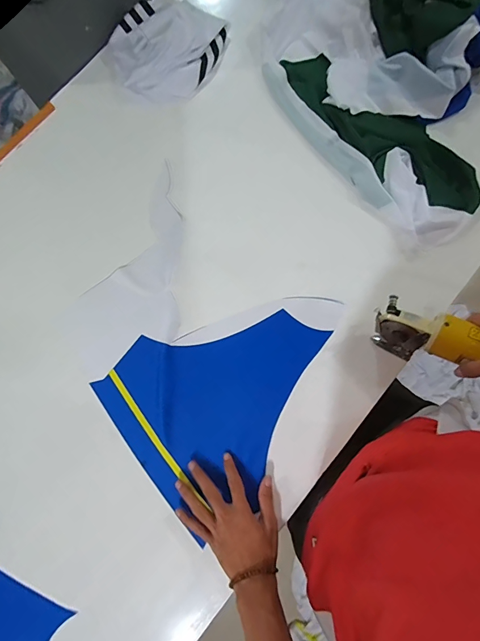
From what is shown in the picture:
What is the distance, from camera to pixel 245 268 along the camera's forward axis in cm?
64.6

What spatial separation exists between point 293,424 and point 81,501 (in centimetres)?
42.1

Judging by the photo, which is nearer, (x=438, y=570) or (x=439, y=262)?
(x=438, y=570)

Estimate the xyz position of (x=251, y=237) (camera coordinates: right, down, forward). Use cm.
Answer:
(2.1, -14.6, 66.1)

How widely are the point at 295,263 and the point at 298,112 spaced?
0.275 m

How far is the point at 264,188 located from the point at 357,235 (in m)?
0.186

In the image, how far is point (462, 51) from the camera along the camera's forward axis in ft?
2.038

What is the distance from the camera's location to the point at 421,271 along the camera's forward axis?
0.618 metres

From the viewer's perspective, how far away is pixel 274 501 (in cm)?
55.0

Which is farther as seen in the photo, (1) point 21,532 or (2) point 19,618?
(1) point 21,532

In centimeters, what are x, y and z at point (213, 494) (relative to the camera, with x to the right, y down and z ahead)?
(-3.8, 24.8, 53.2)

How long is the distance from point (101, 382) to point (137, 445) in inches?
4.41

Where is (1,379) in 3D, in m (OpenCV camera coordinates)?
(-0.436, 0.108, 0.695)

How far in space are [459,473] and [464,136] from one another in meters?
0.594

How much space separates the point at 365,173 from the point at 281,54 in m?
0.285

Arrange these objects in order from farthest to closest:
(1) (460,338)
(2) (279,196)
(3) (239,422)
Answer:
(2) (279,196)
(3) (239,422)
(1) (460,338)

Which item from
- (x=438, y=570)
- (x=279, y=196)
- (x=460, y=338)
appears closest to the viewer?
(x=438, y=570)

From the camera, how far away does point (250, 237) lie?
26.03 inches

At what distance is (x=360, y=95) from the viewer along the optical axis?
669 millimetres

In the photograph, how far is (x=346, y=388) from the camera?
23.14 inches

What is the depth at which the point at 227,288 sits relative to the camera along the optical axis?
0.634 m

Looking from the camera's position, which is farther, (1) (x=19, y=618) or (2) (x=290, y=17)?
(2) (x=290, y=17)

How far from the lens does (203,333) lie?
0.610 meters
